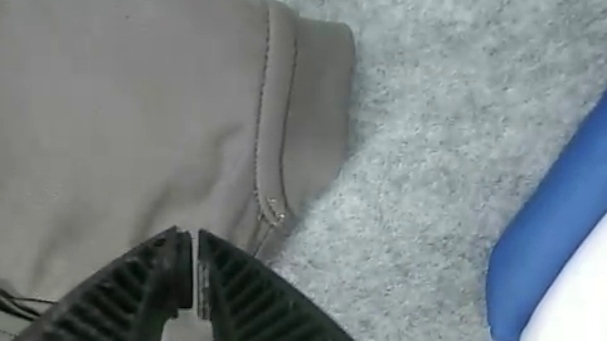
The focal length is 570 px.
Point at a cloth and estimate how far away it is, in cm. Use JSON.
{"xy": [591, 174], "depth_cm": 16.6}
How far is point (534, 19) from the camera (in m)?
0.17
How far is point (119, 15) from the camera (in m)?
0.17
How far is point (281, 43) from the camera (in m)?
0.17
